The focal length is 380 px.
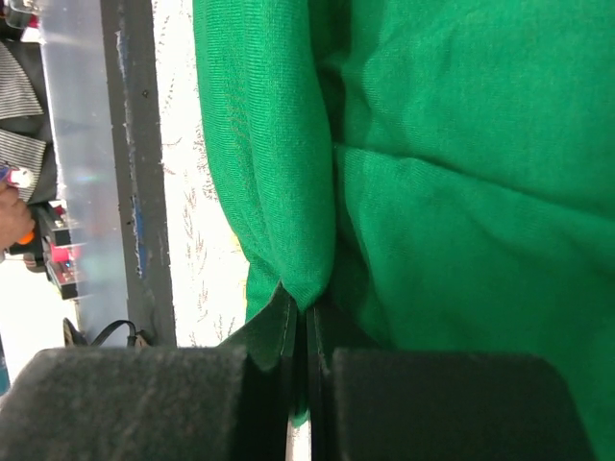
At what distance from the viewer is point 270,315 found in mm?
100

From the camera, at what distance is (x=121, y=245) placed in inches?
15.53

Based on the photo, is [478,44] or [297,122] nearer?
[478,44]

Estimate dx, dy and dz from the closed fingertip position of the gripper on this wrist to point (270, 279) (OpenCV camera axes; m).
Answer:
(-0.013, -0.002, 0.001)

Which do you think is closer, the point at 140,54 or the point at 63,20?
the point at 140,54

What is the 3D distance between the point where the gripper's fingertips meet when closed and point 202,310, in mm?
129

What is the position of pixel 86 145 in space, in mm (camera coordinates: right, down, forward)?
(-272, -110, 460)

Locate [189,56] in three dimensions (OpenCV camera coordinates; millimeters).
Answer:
(-67, -102, 214)

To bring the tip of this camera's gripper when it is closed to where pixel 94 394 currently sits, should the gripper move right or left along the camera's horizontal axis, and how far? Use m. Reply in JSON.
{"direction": "left", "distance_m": 0.017}

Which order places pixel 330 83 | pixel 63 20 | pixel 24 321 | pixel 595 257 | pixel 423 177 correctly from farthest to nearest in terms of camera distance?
1. pixel 24 321
2. pixel 63 20
3. pixel 330 83
4. pixel 423 177
5. pixel 595 257

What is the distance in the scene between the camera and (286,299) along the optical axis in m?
0.114

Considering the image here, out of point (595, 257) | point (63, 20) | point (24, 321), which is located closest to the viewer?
point (595, 257)

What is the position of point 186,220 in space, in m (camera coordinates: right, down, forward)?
(-0.080, -0.009, 0.249)

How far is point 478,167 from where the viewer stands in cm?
9.0

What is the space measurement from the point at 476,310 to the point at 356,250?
0.132 feet

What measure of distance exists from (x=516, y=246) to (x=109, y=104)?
1.248 feet

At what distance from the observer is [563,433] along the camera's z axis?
3.0 cm

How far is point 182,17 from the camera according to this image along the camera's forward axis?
8.42 inches

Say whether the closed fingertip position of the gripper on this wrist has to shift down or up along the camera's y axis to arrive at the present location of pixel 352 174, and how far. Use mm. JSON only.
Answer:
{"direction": "up", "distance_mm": 37}

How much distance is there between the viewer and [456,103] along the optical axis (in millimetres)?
91

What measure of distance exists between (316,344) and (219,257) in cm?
15.0

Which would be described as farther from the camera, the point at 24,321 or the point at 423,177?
the point at 24,321

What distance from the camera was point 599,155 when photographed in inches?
2.90

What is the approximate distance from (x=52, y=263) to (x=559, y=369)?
919mm

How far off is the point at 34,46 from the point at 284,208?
1.020m

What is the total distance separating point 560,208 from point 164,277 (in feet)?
0.936

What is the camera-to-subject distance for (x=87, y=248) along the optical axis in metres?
0.557
